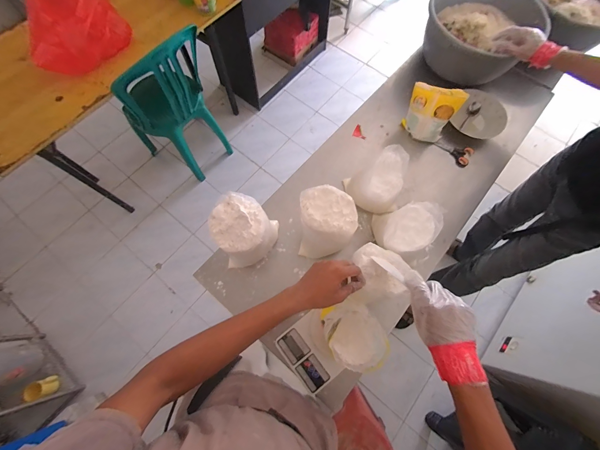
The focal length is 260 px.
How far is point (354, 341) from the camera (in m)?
0.533
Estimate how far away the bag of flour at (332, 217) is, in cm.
68.1
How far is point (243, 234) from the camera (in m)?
0.589
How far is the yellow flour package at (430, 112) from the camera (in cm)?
82.7
